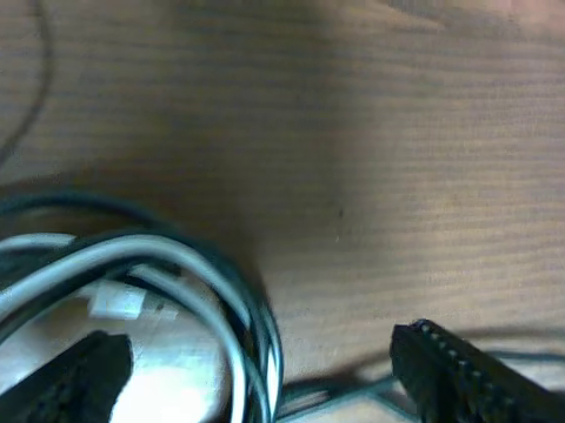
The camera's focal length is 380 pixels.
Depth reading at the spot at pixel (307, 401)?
13.6 centimeters
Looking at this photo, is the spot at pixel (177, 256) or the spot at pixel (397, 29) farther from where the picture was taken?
the spot at pixel (397, 29)
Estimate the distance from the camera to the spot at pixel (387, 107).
14.3 centimeters
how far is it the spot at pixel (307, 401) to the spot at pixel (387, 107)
11.0 centimeters
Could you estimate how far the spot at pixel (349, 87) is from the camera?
13.8 centimeters
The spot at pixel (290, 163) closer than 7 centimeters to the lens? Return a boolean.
false
